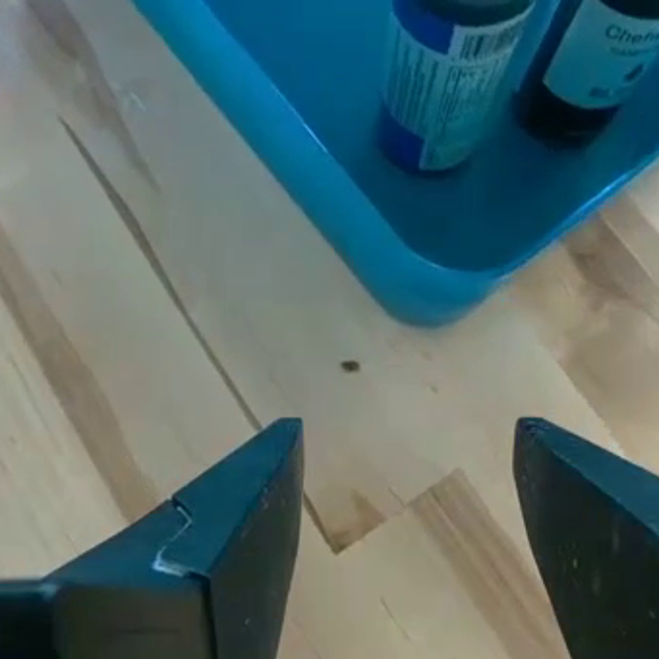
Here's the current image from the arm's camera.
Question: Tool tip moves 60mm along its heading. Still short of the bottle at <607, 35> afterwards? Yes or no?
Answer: Yes.

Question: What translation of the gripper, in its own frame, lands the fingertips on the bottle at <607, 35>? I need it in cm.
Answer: 5.3cm right, 7.5cm up, 8.7cm forward.

